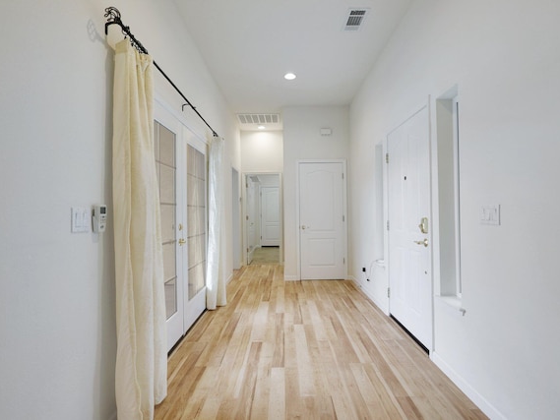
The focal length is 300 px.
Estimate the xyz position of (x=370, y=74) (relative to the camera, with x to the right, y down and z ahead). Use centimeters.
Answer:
(118, -176, 383)

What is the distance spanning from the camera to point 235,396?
6.18 ft

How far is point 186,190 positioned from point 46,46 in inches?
70.7

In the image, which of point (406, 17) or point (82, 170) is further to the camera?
point (406, 17)

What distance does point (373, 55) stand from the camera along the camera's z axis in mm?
3474

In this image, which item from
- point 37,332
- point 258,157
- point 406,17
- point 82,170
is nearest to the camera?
point 37,332

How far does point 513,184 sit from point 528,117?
1.03 feet

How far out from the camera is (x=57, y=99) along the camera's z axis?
1.25 meters

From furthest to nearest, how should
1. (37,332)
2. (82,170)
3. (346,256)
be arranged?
(346,256) > (82,170) > (37,332)

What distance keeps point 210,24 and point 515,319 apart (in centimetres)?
330

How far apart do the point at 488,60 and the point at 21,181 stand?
87.6 inches

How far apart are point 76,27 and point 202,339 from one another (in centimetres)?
245

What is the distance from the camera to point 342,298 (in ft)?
13.1

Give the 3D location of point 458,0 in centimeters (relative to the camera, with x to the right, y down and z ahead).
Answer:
(114, -134, 188)

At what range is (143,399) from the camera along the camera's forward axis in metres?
1.61

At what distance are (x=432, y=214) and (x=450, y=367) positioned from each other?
3.50ft

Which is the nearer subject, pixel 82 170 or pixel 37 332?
pixel 37 332

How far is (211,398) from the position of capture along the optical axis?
1868 mm

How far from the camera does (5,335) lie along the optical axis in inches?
39.8

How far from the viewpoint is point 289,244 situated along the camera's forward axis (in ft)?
16.5

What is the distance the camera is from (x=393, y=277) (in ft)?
10.3

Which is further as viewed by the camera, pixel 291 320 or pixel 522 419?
pixel 291 320

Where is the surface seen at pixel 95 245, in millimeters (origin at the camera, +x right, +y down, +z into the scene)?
(-888, 171, 1478)
